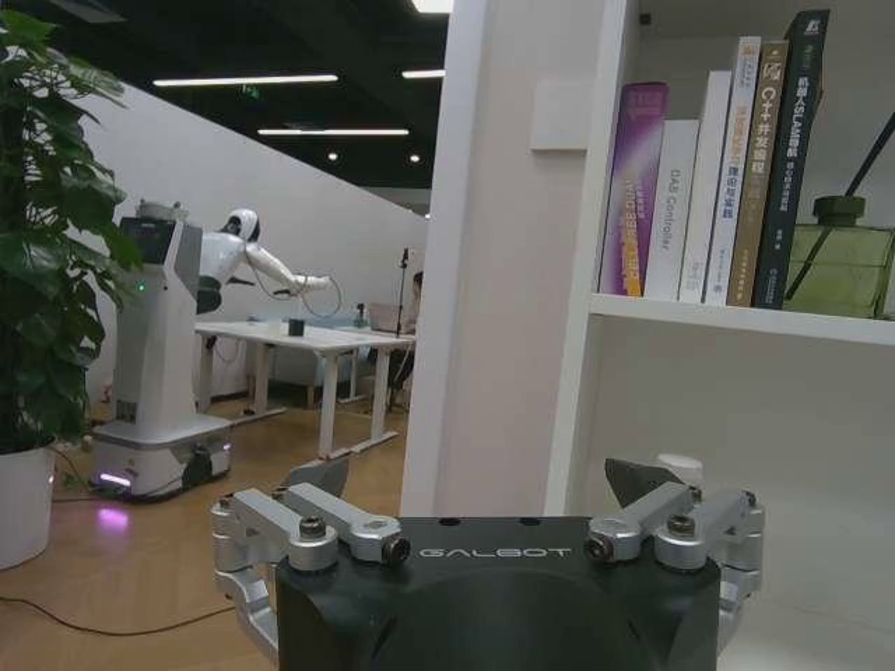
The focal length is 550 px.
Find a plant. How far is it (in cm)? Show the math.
Position in the image: (60, 196)
Edge pixels: (69, 58), (69, 436)
Size in the image = 436 - 58 = 378 px
Real size ≈ 130.0 cm
Depth = focal length * real size / size in the image = 550 * 130.0 / 378 = 189.2 cm
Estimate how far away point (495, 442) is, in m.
0.788
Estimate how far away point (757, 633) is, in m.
0.600
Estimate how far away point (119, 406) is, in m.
2.471
